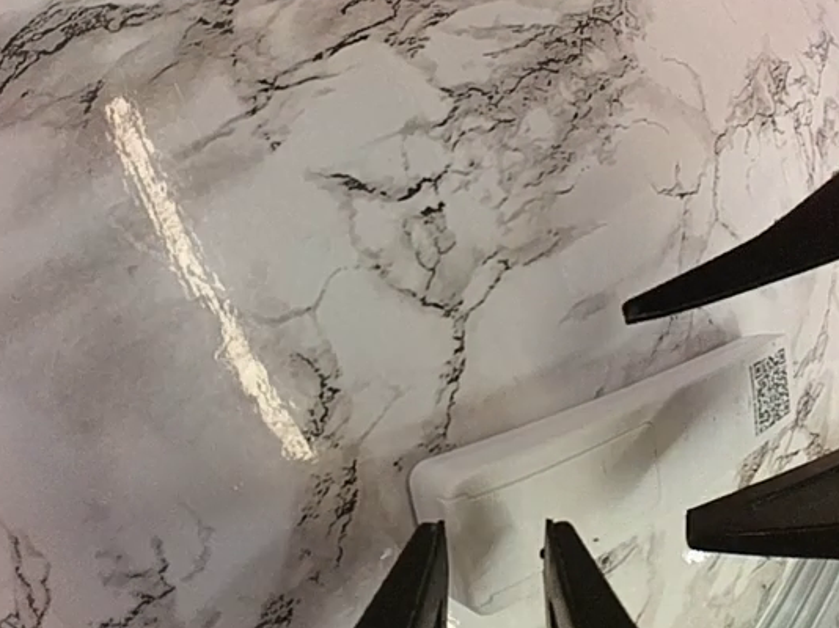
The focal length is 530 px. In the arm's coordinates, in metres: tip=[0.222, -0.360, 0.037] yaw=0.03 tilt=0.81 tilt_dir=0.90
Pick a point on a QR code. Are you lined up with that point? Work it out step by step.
QR code: pixel (769, 376)
Where the gripper would land if lowered straight down: (476, 536)
Error right in the picture ≈ 0.118 m
Error up in the picture ≈ 0.025 m
Picture right, in the arm's axes = (cos(yaw), sin(yaw)) = (cos(0.03), sin(0.03)) = (1.000, 0.030)
Picture up, in the arm's axes = (-sin(yaw), cos(yaw)) = (-0.030, 1.000)
Move = error right × picture right + error up × picture up = 0.118 × (1.000, 0.030) + 0.025 × (-0.030, 1.000) = (0.117, 0.029) m
Target = tip + move = (0.222, -0.360) + (0.117, 0.029) = (0.339, -0.331) m
Distance to move = √(0.117² + 0.029²) = 0.121 m
Lined up (within 0.02 m)? 0.121 ≥ 0.02, so no
